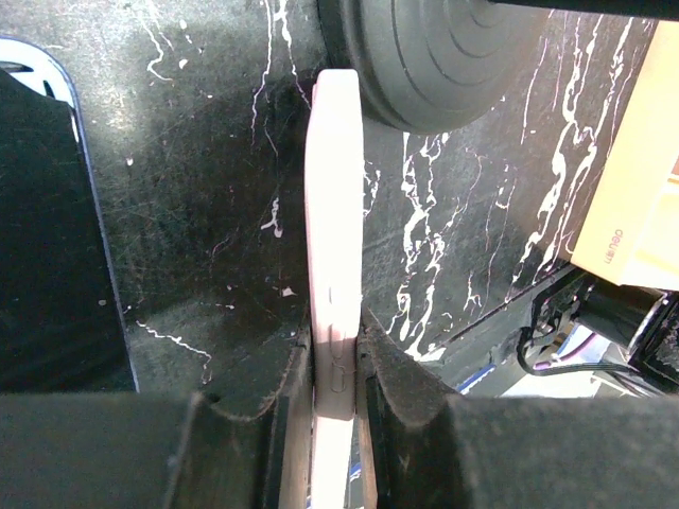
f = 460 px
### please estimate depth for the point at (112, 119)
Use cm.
11.5cm

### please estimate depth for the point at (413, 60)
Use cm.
14.8cm

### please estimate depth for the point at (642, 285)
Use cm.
40.8cm

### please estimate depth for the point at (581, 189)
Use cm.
34.2cm

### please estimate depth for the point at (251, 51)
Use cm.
13.1cm

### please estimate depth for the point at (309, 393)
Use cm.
10.9cm

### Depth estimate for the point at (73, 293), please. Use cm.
12.2cm

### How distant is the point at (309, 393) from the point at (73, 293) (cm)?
6.9cm

